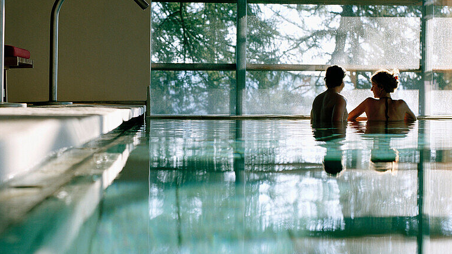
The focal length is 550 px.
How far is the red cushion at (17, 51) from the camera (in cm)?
432.0
